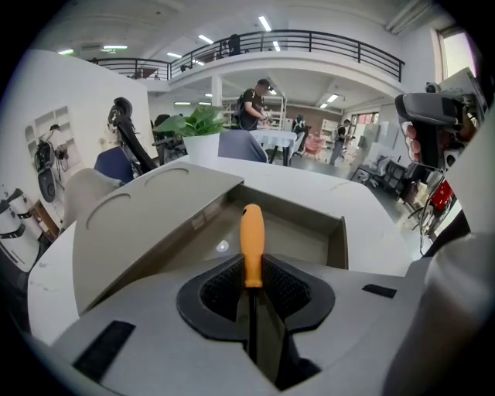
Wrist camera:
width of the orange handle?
Probably around 2.1cm.
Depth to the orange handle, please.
About 10.7cm from the camera.
